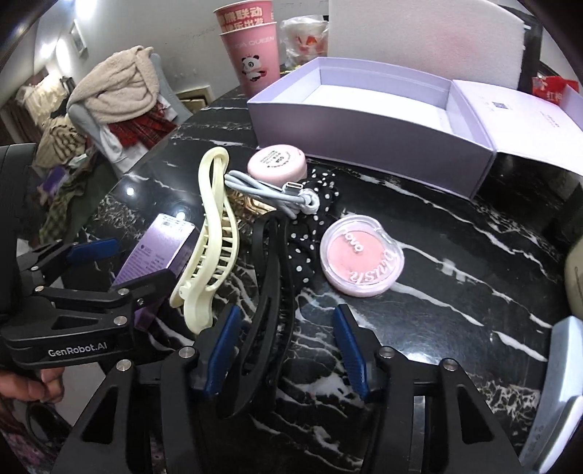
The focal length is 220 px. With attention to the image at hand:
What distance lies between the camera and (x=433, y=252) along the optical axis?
0.135m

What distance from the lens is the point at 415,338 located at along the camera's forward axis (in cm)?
11.0

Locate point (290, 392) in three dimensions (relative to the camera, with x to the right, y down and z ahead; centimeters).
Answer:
(0.2, 8.0, 10.7)

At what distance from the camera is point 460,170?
0.136 m

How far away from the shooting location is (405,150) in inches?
5.93

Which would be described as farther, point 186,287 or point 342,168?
point 342,168

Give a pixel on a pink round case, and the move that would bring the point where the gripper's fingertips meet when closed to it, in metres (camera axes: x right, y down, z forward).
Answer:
(278, 162), offset (-0.009, -0.106, 0.042)

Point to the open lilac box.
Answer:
[368,120]

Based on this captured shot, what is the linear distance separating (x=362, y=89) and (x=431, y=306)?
0.338 meters

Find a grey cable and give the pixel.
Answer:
[270,190]

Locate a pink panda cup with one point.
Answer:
(251, 47)

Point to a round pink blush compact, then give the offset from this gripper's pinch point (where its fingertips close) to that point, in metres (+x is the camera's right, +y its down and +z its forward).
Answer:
(361, 255), offset (0.044, -0.032, 0.004)

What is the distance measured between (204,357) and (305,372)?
6.2 centimetres

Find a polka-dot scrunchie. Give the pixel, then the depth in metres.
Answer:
(313, 226), 0.133 metres

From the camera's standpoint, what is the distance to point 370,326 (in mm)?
119

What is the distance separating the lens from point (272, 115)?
17.8 centimetres

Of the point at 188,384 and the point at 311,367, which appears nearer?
the point at 188,384

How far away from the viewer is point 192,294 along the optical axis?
11.7 centimetres

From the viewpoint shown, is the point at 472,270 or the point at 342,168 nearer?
the point at 472,270

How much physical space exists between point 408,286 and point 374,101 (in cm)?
27.3

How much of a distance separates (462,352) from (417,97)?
0.351m

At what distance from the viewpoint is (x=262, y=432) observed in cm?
9.5

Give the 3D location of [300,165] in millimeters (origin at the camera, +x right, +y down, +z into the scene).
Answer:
(10, -66, 169)
